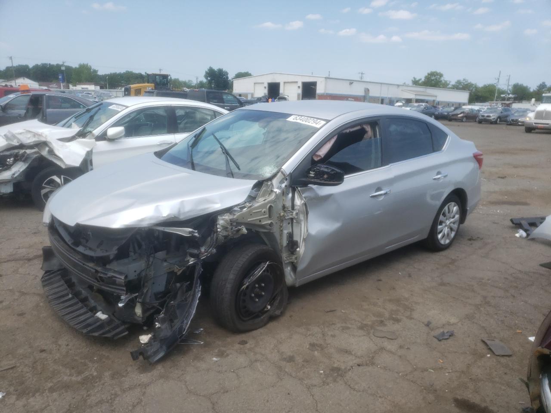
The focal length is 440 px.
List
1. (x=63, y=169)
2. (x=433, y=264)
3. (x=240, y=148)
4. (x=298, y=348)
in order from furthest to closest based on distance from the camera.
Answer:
1. (x=63, y=169)
2. (x=433, y=264)
3. (x=240, y=148)
4. (x=298, y=348)

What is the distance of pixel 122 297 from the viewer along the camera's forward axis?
9.54 feet

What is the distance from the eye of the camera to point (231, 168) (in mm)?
3723

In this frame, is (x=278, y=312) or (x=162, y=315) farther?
(x=278, y=312)

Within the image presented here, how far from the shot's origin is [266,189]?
3359 millimetres

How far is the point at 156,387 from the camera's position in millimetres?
2824

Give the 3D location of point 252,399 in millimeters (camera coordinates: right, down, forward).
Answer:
(-143, 1199, 2734)

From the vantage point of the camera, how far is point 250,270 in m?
3.31

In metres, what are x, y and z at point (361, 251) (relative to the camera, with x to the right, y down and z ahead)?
(0.81, 0.42, 4.16)

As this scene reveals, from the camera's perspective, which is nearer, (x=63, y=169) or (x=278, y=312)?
(x=278, y=312)

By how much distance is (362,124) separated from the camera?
13.6 feet

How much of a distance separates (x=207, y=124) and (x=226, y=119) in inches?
9.4

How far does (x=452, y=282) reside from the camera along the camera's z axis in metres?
4.56

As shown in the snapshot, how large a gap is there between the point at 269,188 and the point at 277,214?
0.21 meters

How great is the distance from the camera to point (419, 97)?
60.7m

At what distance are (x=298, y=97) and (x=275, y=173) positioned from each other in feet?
146

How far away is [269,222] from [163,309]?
3.24 feet

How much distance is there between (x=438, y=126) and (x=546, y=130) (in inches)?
1124

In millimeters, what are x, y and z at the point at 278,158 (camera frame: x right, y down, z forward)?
(27, -394, 3656)

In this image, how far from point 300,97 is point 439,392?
40.9m

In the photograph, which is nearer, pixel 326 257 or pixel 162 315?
pixel 162 315

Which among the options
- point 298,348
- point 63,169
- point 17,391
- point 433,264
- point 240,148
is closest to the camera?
point 17,391

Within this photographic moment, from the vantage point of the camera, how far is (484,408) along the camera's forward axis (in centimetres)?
277
